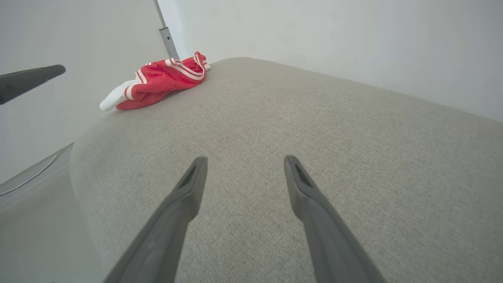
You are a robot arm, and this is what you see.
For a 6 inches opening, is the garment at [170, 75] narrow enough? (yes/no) Yes.
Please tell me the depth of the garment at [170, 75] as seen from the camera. The camera is 393 millimeters from the garment at [170, 75].
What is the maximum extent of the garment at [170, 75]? Probably 262 millimeters.
